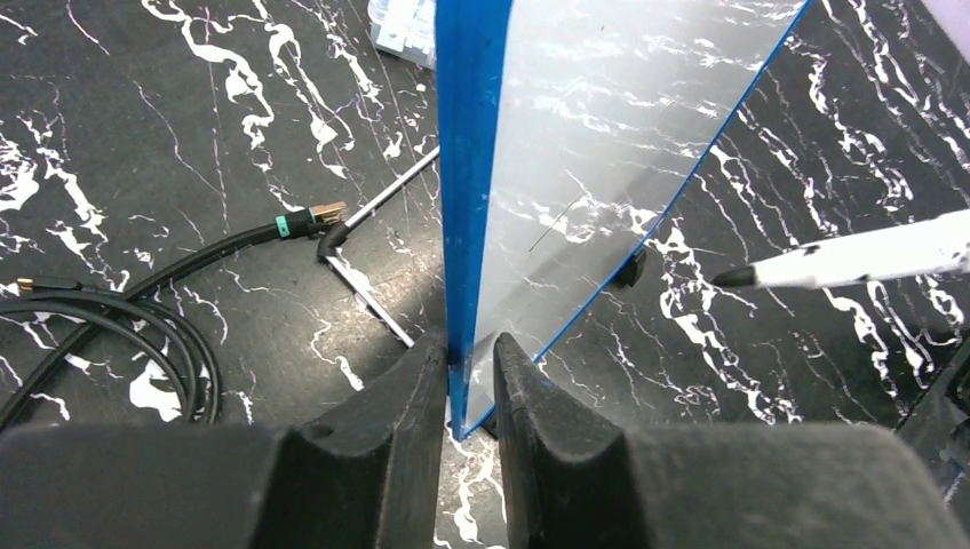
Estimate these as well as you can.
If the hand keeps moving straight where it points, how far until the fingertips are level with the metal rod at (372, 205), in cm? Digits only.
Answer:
16.3
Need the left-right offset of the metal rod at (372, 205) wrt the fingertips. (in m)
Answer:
0.066 to the left
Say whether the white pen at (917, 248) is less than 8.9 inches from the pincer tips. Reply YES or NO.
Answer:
YES.
